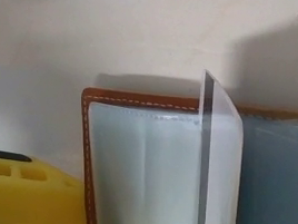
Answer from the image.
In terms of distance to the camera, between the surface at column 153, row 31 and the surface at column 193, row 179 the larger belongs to the surface at column 153, row 31.
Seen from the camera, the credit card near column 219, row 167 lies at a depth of 118 millimetres.
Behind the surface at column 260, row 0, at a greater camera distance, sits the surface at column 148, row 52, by 37 millimetres.
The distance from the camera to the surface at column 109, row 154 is 154 millimetres.
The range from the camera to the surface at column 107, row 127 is 153 millimetres.
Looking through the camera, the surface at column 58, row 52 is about 197 millimetres away.
